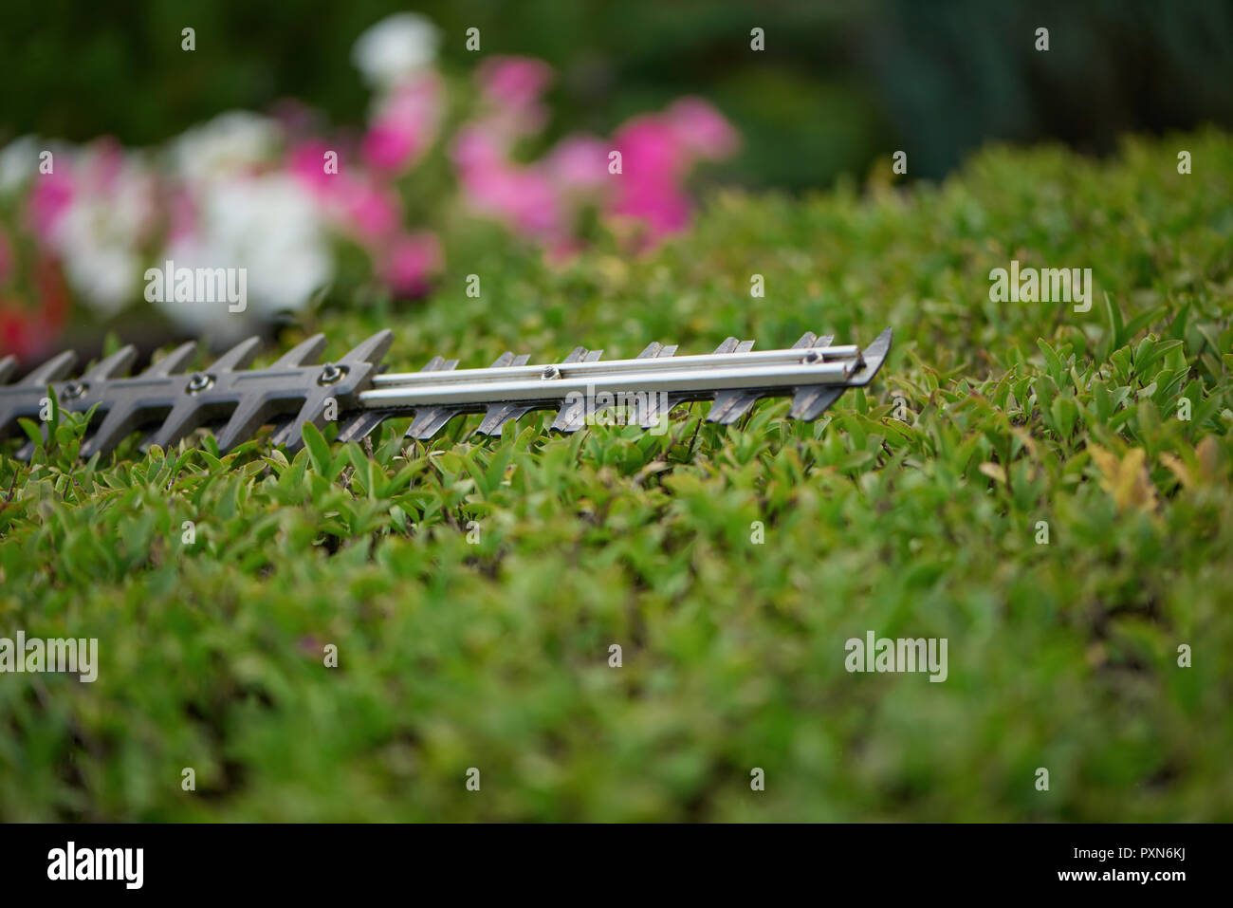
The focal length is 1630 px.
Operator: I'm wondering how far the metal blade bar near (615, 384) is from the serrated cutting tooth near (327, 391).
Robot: ~16.2 centimetres
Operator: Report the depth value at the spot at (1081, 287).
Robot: ~100.0 centimetres
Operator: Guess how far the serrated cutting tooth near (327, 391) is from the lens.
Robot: ~87.2 centimetres
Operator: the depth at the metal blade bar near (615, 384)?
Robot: ~82.2 centimetres
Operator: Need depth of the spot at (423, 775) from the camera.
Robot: ~64.8 centimetres
